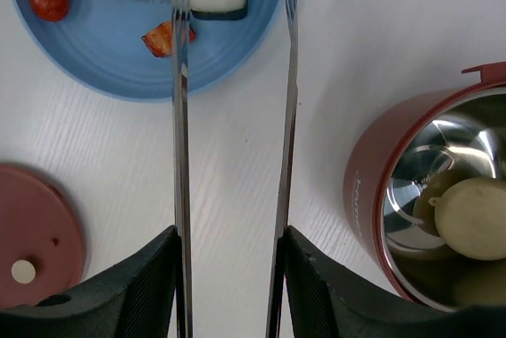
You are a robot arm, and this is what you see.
The fingertips would draw level with the blue plate located at (96,45) after a forward move of 172 mm.
Looking down the gripper's axis, the fingertips are behind the lid located at (19,250) by 68 mm.
Horizontally, the lid located at (19,250) is offset from the gripper to the left.
For alignment with the blue plate located at (96,45), the direction of travel is left.
